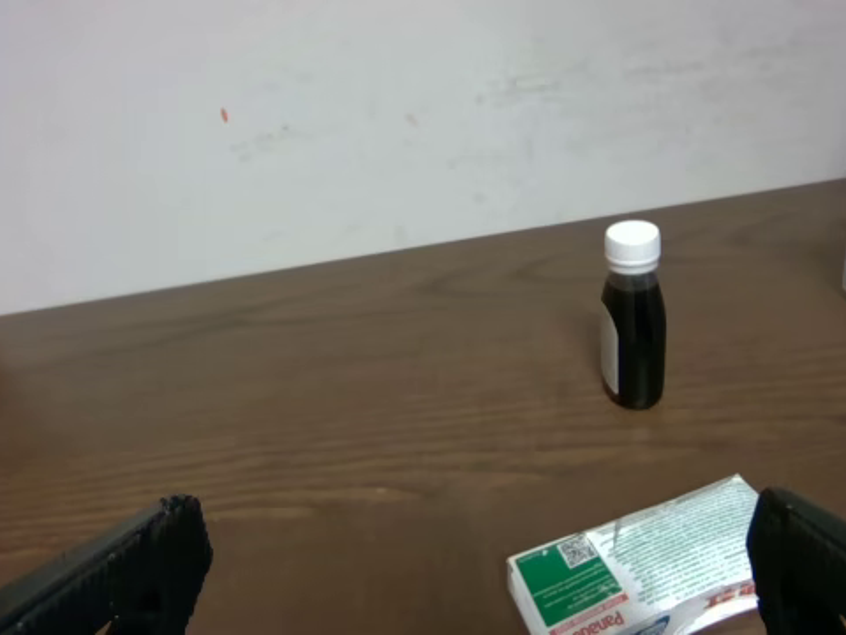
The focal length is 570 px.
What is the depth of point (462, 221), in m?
0.61
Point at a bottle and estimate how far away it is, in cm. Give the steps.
Position in the image: (633, 325)
Endpoints: (601, 314), (663, 314)
Span in the image = 663 - 601 = 62 px
Physical span ~ 3.5 cm
Depth = focal length * physical span / span in the image = 570 * 3.5 / 62 = 32.2 cm
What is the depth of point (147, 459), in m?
0.39
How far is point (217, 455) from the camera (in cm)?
38.0
